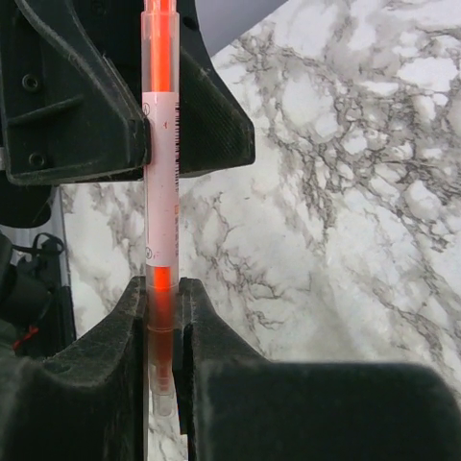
Camera's-eye view: which sideways move, right or left, would carry the gripper clear of the marble at <389, 245>?
Options: left | right
left
A horizontal scan of the image sees the orange pen at <159, 192> before the marble at <389, 245>. At which edge, left or right, does the scan finish?
Options: left | right
right
